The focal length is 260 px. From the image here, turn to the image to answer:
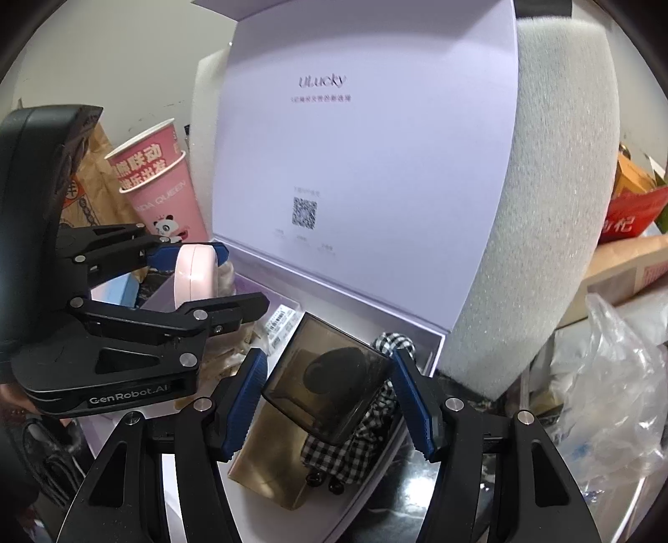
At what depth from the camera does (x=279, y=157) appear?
15.9 centimetres

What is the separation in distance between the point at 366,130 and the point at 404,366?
12.1 cm

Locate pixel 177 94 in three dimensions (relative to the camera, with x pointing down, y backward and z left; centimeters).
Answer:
(-39.3, -35.0, 31.3)

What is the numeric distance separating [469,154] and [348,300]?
4.65 inches

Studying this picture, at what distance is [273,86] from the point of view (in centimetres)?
13.9

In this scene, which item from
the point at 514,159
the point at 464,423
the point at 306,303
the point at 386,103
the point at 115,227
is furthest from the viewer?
the point at 306,303

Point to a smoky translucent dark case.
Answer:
(322,382)

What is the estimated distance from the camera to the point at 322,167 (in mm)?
145

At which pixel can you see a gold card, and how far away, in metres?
(267,467), 0.116 metres

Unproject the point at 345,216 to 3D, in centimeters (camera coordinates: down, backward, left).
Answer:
(-4.1, -15.0, -1.0)

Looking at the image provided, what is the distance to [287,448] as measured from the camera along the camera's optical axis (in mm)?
123

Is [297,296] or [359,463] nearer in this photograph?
[359,463]

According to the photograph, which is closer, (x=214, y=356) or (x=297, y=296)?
(x=214, y=356)

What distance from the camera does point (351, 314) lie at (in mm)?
184

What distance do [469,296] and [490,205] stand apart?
0.054 m

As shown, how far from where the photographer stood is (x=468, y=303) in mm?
135

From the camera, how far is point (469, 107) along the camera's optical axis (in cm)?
8.9

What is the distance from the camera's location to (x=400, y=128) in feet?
0.370

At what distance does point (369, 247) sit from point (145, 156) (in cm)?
22.1

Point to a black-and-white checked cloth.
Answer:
[368, 422]
